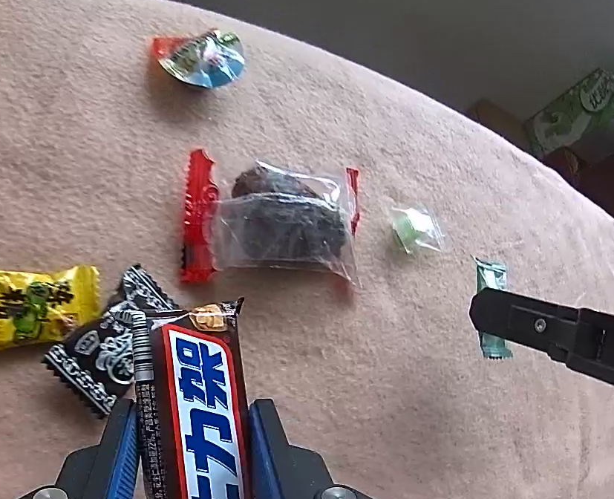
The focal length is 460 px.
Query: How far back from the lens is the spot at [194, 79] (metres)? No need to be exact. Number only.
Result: 0.19
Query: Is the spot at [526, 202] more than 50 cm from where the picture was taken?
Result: no
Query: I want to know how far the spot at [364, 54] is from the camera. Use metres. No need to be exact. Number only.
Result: 0.79
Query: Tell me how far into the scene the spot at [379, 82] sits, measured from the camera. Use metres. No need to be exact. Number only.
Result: 0.28
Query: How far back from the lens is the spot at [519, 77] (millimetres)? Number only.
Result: 813
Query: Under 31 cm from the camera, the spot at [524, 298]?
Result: yes
